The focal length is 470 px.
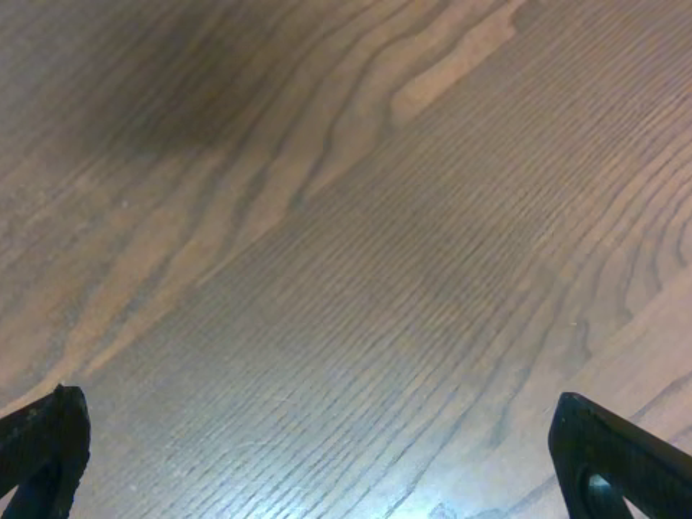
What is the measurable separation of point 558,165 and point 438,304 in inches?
4.54

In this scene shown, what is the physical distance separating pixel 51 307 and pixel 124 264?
0.146 feet

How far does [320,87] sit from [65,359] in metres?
0.208

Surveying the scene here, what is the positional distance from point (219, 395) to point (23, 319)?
0.368ft

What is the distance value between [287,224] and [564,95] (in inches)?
7.52

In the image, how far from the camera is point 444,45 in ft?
0.943

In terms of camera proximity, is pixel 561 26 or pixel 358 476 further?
pixel 561 26

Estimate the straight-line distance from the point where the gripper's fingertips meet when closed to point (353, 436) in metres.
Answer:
0.179

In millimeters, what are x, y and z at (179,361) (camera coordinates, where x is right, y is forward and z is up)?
(-91, 249, -55)

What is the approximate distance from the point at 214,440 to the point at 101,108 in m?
0.194

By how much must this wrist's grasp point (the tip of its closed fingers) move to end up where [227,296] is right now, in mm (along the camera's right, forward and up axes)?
(-60, 161, 14)

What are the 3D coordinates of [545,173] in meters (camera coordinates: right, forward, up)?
(0.121, 0.292, 0.052)

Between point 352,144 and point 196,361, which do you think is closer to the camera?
point 196,361

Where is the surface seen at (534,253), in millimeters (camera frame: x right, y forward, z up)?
(112, 287, 4)

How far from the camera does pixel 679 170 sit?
1.006ft

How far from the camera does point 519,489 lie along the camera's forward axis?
275 millimetres

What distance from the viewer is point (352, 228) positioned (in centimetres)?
27.0

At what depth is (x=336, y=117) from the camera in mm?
273

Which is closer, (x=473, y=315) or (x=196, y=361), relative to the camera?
(x=196, y=361)

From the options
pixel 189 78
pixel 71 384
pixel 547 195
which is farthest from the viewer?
pixel 547 195

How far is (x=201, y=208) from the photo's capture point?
0.257 metres

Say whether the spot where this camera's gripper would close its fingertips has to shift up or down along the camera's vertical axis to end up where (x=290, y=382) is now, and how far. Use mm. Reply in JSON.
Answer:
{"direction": "down", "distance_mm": 34}

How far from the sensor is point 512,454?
0.275 meters

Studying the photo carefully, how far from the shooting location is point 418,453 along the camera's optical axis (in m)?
0.267

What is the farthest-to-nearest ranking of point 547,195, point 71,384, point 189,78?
1. point 547,195
2. point 189,78
3. point 71,384

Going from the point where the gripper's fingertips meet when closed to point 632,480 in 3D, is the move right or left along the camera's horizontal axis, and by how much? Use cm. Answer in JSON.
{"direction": "right", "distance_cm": 5.0}

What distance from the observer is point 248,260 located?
259 mm
